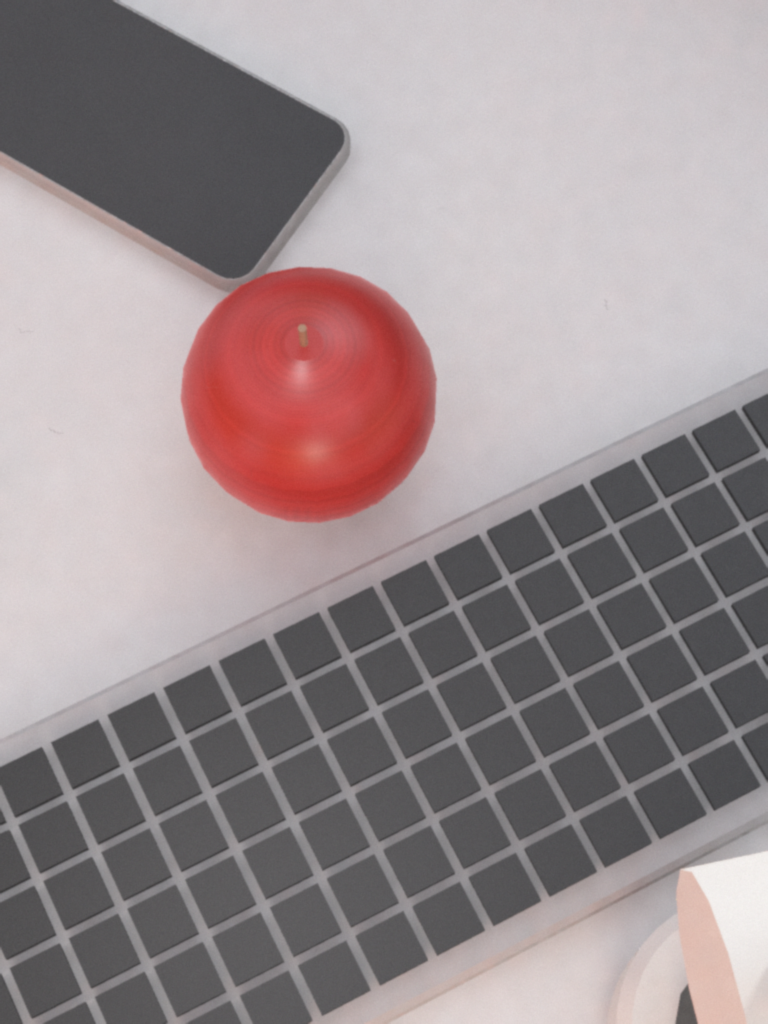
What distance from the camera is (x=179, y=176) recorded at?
0.664 meters

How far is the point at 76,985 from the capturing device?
1.829ft

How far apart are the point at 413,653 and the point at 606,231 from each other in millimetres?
172

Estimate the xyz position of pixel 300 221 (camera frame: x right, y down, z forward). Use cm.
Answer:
(-2.9, -10.1, 66.3)

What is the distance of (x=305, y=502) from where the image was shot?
0.581m

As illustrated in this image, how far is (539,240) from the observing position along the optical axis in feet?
2.176

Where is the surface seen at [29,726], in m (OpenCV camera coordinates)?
(-0.110, 0.067, 0.590)

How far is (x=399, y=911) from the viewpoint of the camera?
22.34 inches

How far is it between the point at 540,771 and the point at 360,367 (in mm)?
135

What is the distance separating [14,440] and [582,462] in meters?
0.190

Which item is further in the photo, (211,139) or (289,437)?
(211,139)

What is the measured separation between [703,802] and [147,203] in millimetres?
278

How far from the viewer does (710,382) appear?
64.3 centimetres

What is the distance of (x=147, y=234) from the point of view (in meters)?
0.656

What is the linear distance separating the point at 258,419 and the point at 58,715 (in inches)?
4.47

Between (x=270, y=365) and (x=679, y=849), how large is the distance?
0.626 feet

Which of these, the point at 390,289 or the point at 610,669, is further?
the point at 390,289

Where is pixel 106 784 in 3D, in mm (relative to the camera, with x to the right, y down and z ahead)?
(-85, 83, 579)

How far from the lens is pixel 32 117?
0.673m

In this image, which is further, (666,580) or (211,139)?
(211,139)

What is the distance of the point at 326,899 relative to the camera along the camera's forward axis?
0.569 metres
